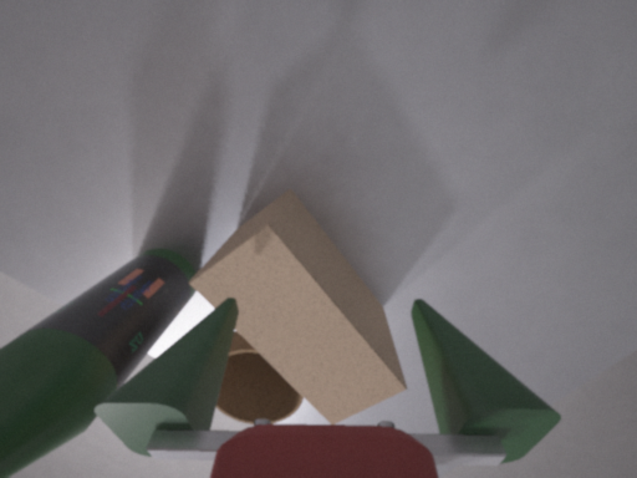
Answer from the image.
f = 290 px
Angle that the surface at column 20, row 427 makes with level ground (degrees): 65 deg
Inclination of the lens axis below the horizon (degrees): 69 deg
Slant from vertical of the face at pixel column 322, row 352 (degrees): 90 deg
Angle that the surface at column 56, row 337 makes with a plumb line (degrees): 0 deg
